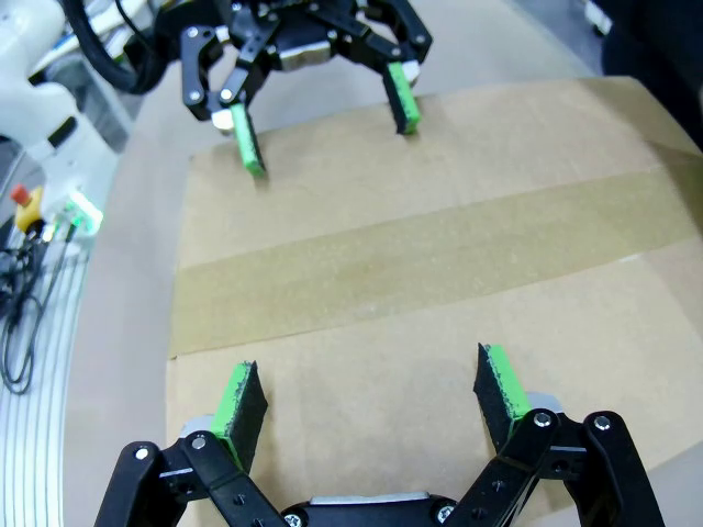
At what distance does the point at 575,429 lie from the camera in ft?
0.290

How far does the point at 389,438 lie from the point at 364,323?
49 mm

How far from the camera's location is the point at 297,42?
0.215 m

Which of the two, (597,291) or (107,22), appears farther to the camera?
(107,22)

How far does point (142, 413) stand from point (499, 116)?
33.2cm

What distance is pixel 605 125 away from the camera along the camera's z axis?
20.4cm

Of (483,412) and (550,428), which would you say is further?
(483,412)

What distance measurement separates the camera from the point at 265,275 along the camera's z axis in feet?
0.612

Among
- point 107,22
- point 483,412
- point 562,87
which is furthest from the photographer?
point 107,22

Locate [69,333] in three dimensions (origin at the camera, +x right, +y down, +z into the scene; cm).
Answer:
(-41.7, 9.2, 48.3)

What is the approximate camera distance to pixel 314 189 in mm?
211

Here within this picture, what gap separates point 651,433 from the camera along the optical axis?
117 mm

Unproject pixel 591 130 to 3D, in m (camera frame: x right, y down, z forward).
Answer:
(0.147, -0.087, 0.205)

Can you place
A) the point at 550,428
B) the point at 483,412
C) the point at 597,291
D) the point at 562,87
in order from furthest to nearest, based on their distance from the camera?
the point at 562,87
the point at 597,291
the point at 483,412
the point at 550,428

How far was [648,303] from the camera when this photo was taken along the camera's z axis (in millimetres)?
145

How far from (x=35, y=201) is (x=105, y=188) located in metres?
0.219

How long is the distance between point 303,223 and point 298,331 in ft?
0.193

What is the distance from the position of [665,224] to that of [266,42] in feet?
0.813

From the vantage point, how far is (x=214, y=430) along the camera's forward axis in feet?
0.339

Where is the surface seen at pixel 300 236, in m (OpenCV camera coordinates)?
(-0.025, -0.017, 0.195)

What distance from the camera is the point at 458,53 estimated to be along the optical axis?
0.453 meters

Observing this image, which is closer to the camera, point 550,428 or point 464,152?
point 550,428

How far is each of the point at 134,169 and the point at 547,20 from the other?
2682mm
